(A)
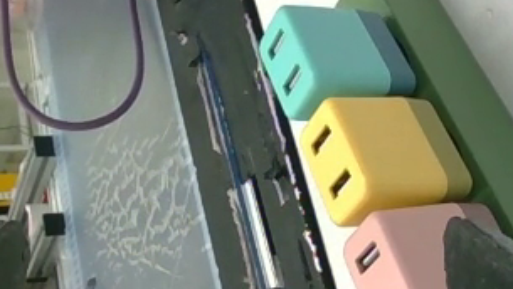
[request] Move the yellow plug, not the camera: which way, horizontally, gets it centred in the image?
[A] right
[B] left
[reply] B
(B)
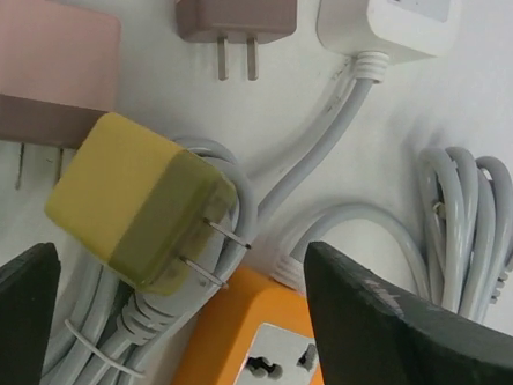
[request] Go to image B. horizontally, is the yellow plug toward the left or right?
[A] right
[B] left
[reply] B
